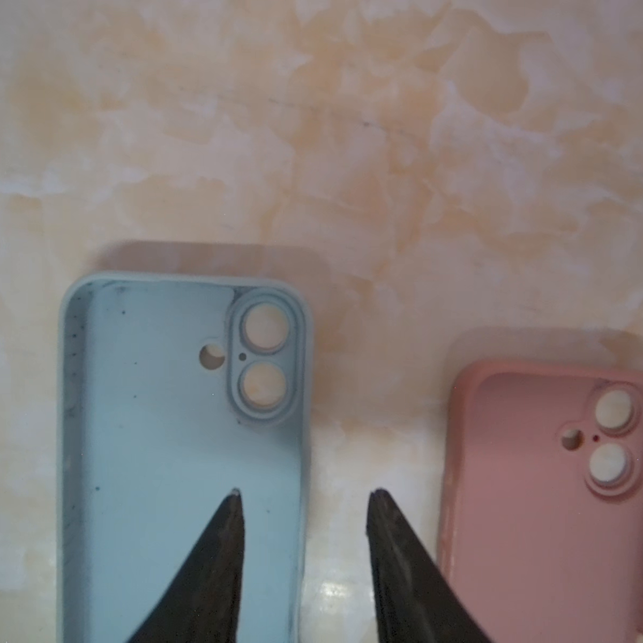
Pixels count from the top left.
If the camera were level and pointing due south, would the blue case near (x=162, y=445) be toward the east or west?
east
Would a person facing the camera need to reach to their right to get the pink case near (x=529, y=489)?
no
